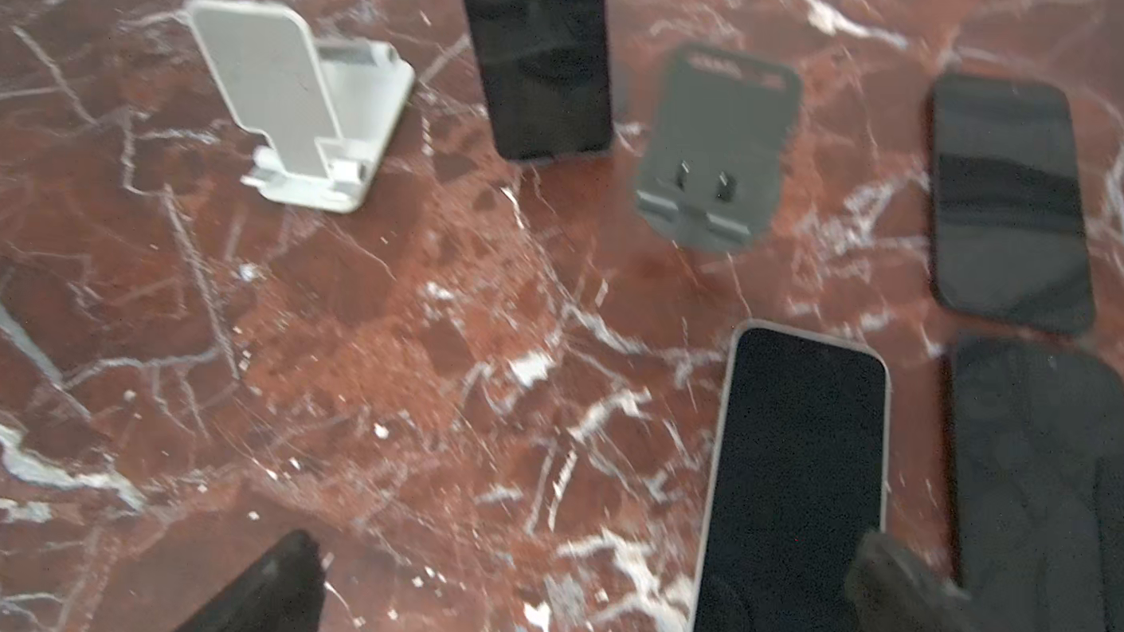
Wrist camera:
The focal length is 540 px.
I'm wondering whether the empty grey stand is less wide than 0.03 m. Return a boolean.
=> False
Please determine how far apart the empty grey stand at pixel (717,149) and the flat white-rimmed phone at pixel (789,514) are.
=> Approx. 0.154 m.
